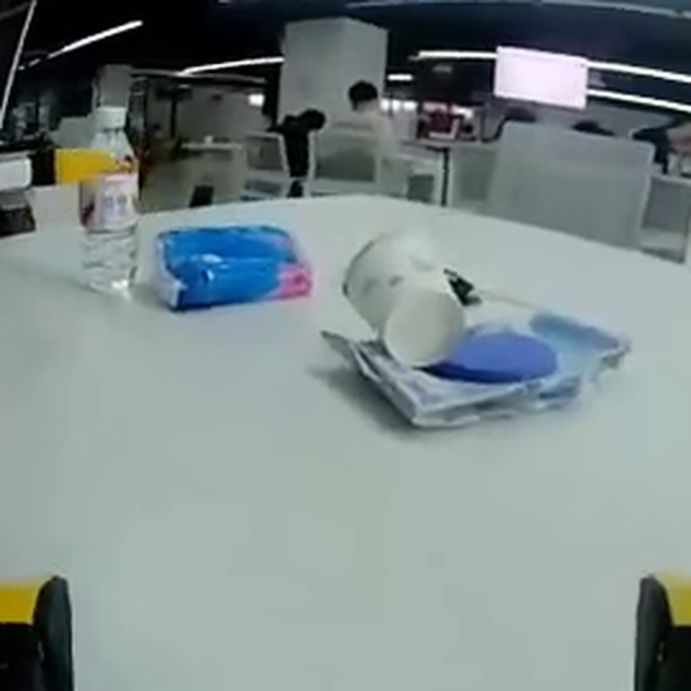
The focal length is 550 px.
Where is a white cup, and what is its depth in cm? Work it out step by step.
Location: (399, 288)
Edge pixels: (367, 320), (445, 281)
Size in the image = √((445 − 367)² + (320 − 281)²) = 87 px
True size ≈ 5.5 cm
Depth = focal length × true size ÷ size in the image = 550 × 5.5 ÷ 87 = 34.8 cm
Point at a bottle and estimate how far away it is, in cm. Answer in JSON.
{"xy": [106, 193], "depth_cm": 45.6}
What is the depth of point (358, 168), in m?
3.114
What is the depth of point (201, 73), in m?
5.202
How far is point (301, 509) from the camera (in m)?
0.234
